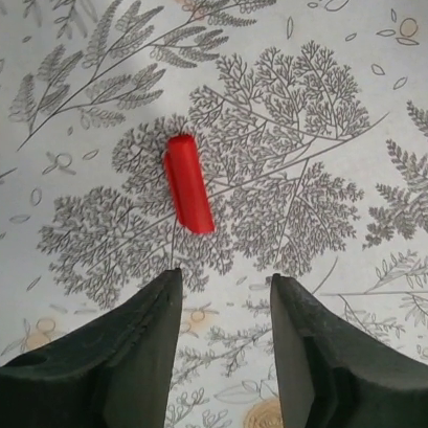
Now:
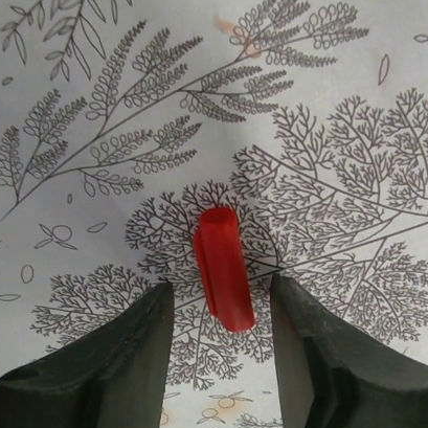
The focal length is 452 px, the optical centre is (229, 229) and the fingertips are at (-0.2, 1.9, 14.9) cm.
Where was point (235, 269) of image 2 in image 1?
[198, 189]
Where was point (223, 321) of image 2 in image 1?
[190, 235]
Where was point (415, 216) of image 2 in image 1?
[327, 140]
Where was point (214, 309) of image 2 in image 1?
[183, 224]
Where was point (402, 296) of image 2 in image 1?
[327, 210]
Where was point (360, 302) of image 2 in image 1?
[296, 216]
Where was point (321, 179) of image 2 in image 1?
[255, 111]
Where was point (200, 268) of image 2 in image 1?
[170, 188]
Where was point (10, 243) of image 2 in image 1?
[24, 170]
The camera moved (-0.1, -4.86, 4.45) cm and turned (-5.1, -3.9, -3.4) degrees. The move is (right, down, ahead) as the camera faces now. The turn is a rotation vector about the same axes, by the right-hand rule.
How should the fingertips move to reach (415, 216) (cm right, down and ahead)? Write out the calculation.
Same point in image 1: (327, 140)
Lens distortion: small
With the camera's turn undone = (327, 140) rotated by (5.1, 3.9, 3.4) degrees = (369, 103)
Disparity in y = 103 - 216 = -113 px
Pixels from centre = 103 - 229 = -126 px
Depth = (focal length * move down - pixels from centre * move ahead) / disparity = (452 * (-4.86) - (-126) * 4.45) / (-113) = (-2196.72 - (-560.7)) / (-113) = -1636.02 / (-113) = 14.5 cm
Right of the camera = (x - centre x) * depth / focal length = (415 - 229) * 14.5 / 452 = 6.0 cm
Down from the camera = (y - centre y) * depth / focal length = (216 - 229) * 14.5 / 452 = -0.4 cm
Offset = (right, down, depth) - fingertips = (6.0, -0.4, 14.5) - (-0.2, 1.9, 14.9) = (6.2, -2.3, -0.4) cm
Between the fingers? no
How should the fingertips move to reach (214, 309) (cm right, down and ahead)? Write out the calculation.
Same point in image 1: (183, 224)
Lens distortion: small
With the camera's turn undone = (183, 224) rotated by (5.1, 3.9, 3.4) degrees = (215, 182)
Disparity in y = 182 - 309 = -127 px
Pixels from centre = 182 - 229 = -47 px
Depth = (focal length * move down - pixels from centre * move ahead) / disparity = (452 * (-4.86) - (-47) * 4.45) / (-127) = (-2196.72 - (-209.15)) / (-127) = -1987.57 / (-127) = 15.7 cm
Right of the camera = (x - centre x) * depth / focal length = (214 - 229) * 15.7 / 452 = -0.5 cm
Down from the camera = (y - centre y) * depth / focal length = (309 - 229) * 15.7 / 452 = 2.8 cm
Offset = (right, down, depth) - fingertips = (-0.5, 2.8, 15.7) - (-0.2, 1.9, 14.9) = (-0.3, 0.9, 0.8) cm
Between the fingers? maybe
